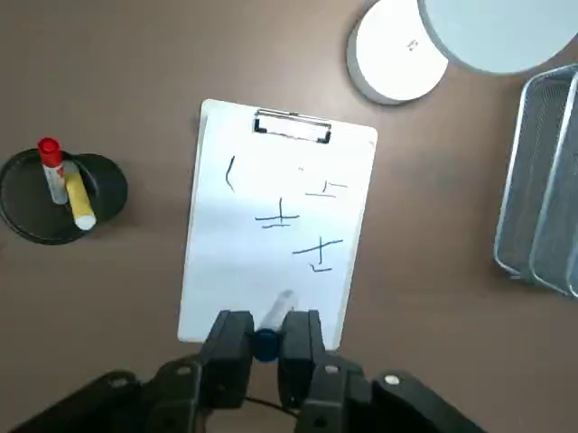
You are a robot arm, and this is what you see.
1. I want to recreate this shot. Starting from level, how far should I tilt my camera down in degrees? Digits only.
78
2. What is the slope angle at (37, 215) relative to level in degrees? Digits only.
60
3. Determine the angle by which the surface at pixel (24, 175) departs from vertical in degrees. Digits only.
26
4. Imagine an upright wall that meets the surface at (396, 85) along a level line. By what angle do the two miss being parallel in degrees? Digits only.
88
